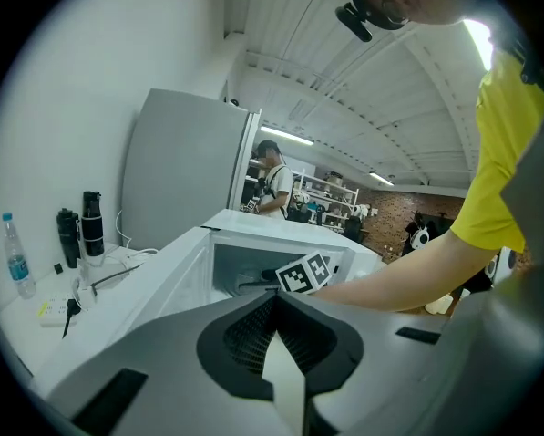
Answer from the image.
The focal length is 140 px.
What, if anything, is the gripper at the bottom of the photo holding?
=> The gripper does not appear to be holding any object.
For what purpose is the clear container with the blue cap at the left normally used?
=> It is normally used to hold drinking water.
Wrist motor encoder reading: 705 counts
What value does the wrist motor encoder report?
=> The wrist motor encoder reports 705 counts.
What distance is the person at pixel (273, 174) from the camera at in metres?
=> 1.29 meters
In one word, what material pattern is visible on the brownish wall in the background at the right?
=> Brick
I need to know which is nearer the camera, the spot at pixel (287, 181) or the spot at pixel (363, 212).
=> the spot at pixel (287, 181)
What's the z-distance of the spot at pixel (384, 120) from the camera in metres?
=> 1.66 meters
